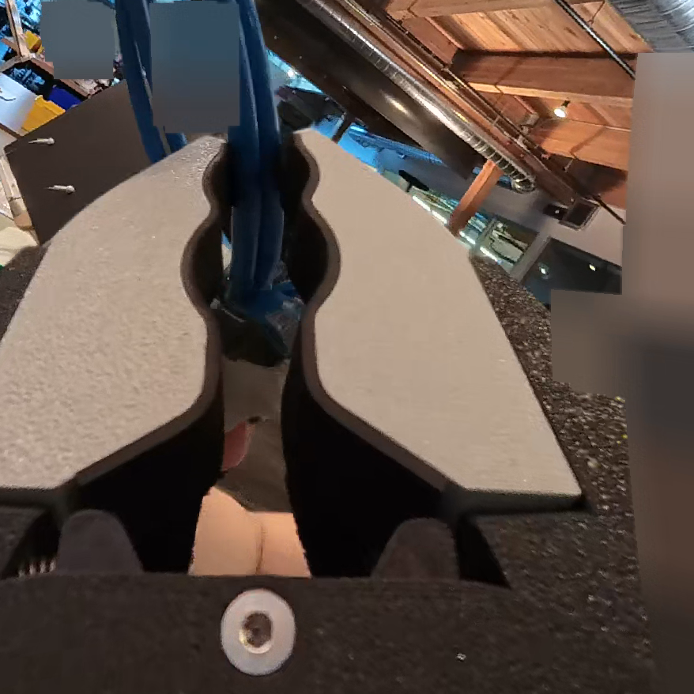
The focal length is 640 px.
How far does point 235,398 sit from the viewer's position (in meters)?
0.177

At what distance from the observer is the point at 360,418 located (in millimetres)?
75

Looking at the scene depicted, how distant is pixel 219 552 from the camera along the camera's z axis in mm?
483

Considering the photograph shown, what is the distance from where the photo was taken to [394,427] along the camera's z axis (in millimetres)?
75

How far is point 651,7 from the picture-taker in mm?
2763

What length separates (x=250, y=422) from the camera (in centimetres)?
20.0
